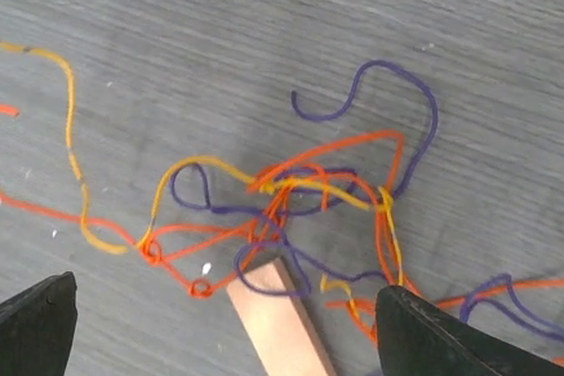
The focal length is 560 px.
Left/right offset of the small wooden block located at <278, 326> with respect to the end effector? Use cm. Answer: 2.2 cm to the right
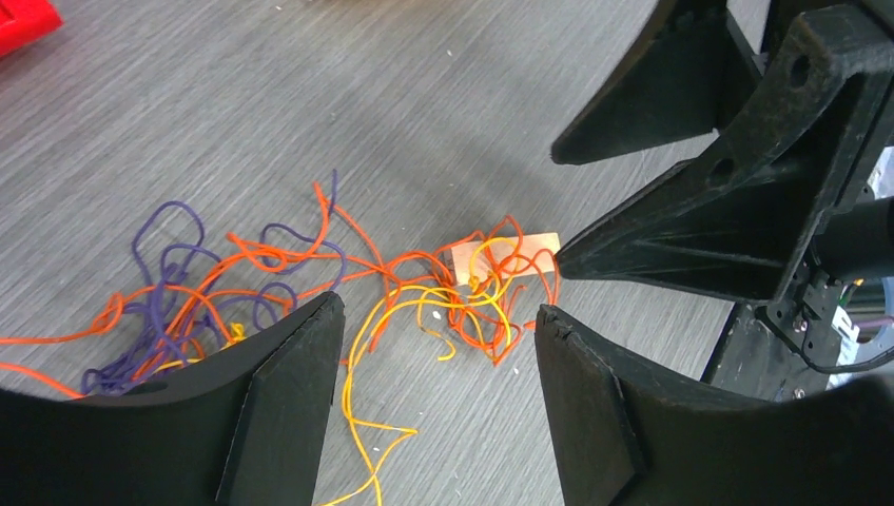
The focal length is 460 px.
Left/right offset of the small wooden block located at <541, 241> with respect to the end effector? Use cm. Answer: 6.3 cm to the right
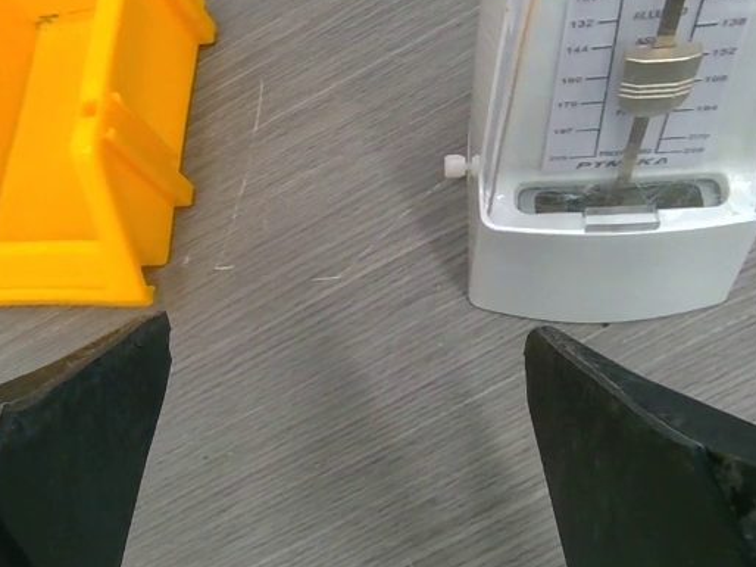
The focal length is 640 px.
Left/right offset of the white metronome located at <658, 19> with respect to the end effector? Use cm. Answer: 6.3 cm to the right
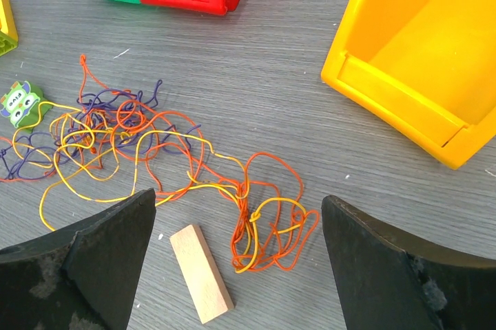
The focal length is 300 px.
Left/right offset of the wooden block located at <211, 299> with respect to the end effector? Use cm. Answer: 2.1 cm to the left
